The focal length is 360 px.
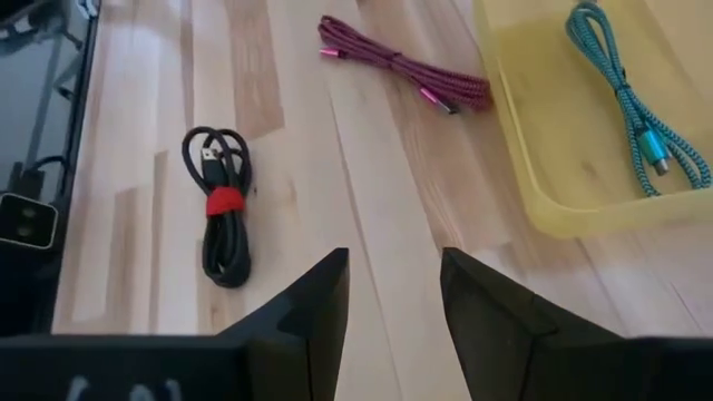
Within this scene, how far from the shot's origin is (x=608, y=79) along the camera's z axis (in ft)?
0.73

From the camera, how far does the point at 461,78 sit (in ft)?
0.84

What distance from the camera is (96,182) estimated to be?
1.124ft

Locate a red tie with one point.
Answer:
(225,201)

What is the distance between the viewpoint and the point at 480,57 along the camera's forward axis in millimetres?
269

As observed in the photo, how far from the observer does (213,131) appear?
0.934 feet

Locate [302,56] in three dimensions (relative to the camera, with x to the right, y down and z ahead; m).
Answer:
(-0.052, -0.131, 0.324)

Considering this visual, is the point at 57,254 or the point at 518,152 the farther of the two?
the point at 57,254

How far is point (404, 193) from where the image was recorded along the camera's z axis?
245 millimetres

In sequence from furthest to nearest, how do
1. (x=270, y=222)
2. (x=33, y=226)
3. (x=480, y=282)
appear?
(x=33, y=226)
(x=270, y=222)
(x=480, y=282)

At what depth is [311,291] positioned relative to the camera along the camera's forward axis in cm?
7.6

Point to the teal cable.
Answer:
(621, 81)

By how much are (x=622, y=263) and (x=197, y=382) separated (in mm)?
224

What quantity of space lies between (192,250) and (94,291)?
3.77 inches

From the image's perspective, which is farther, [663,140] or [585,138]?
[585,138]

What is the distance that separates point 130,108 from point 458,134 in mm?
332

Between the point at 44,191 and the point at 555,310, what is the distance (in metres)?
0.43

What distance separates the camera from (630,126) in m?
0.21

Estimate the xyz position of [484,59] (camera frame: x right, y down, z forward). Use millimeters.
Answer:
(92, -105, 266)
